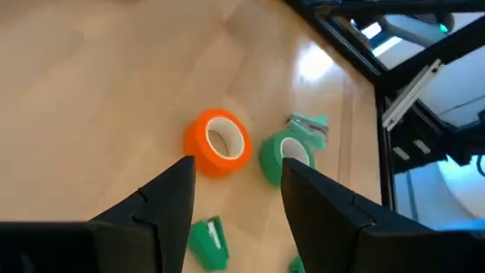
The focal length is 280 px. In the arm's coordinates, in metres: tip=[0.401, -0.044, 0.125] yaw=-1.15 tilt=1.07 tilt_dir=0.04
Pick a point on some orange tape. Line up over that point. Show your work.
Orange tape: pixel (219, 141)
Spot straight below the gripper: (123, 233)
Offset right in the picture ≈ 0.077 m
Offset up in the picture ≈ 0.094 m
Picture right, in the arm's axes = (cos(yaw), sin(yaw)) = (cos(-1.15), sin(-1.15)) = (0.408, -0.913)
Picture up, in the arm's axes = (-sin(yaw), cos(yaw)) = (0.913, 0.408)
Move = offset right × picture right + offset up × picture up = 0.077 × (0.408, -0.913) + 0.094 × (0.913, 0.408) = (0.117, -0.032) m
New position = tip + move = (0.401, -0.044) + (0.117, -0.032) = (0.518, -0.076) m
Length of the move = √(0.117² + (-0.032)²) = 0.121 m
Already lined up (within 0.02 m)? 0.121 ≥ 0.02, so no
